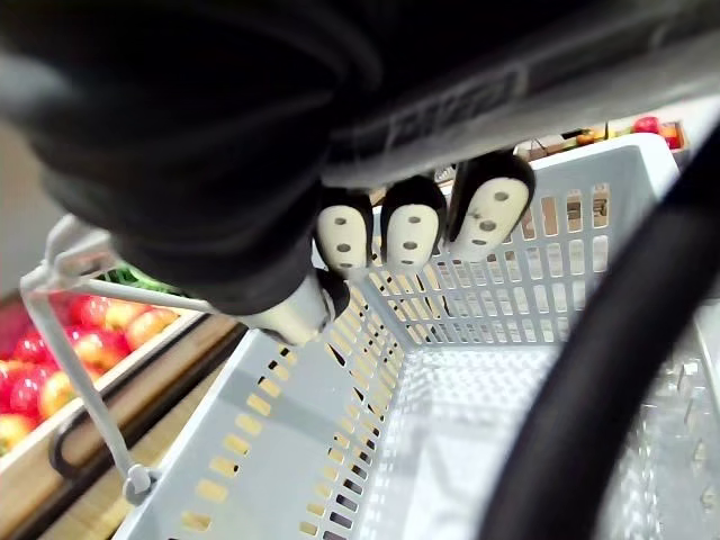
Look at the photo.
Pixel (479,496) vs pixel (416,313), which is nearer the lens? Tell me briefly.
Looks like pixel (479,496).
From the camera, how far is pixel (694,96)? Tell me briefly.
Approximately 47 millimetres.
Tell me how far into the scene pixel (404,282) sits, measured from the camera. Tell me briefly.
Close to 348 millimetres.
